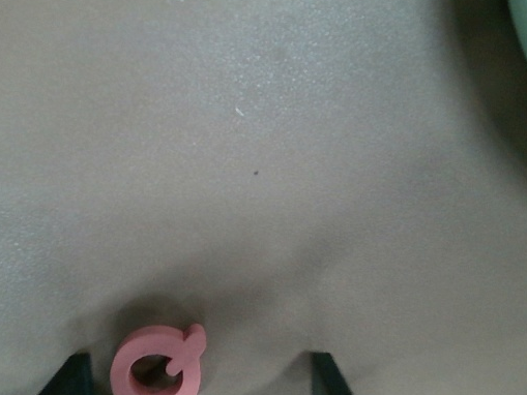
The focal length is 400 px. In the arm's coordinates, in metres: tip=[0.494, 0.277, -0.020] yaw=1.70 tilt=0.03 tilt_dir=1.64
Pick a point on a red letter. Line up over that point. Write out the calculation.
Red letter: at (157, 370)
Spot straight below the gripper: (201, 363)
Error right in the picture ≈ -0.015 m
Error up in the picture ≈ 0.005 m
Picture right, in the arm's axes = (cos(yaw), sin(yaw)) = (cos(1.70), sin(1.70)) = (-0.129, 0.992)
Picture up, in the arm's axes = (-sin(yaw), cos(yaw)) = (-0.992, -0.129)
Move = error right × picture right + error up × picture up = -0.015 × (-0.129, 0.992) + 0.005 × (-0.992, -0.129) = (-0.003, -0.016) m
New position = tip + move = (0.494, 0.277) + (-0.003, -0.016) = (0.491, 0.261) m
Length of the move = √((-0.003)² + (-0.016)²) = 0.016 m
Lined up before moving (within 0.02 m)? 0.016 < 0.02, so yes
